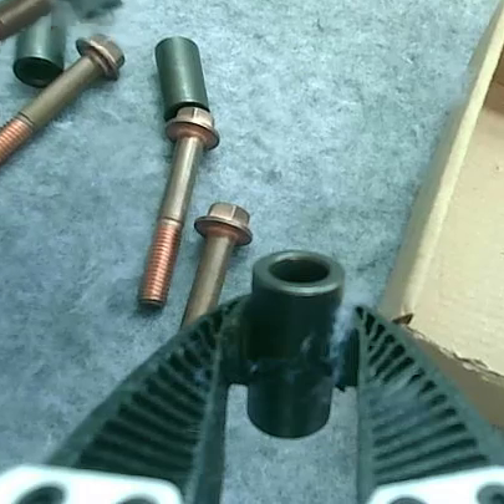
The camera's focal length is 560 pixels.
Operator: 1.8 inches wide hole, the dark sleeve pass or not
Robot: yep
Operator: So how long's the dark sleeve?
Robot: approx. 1.5 inches
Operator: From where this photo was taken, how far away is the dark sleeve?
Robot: approx. 4.2 inches
